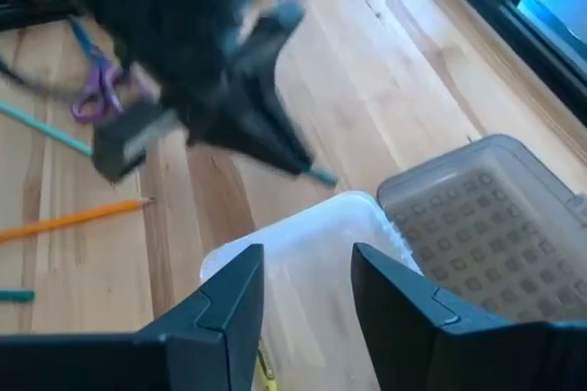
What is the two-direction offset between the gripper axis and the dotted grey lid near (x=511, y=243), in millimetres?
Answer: right by 170 millimetres / down by 72 millimetres
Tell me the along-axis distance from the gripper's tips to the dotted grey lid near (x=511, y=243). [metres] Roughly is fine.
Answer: about 0.14 metres
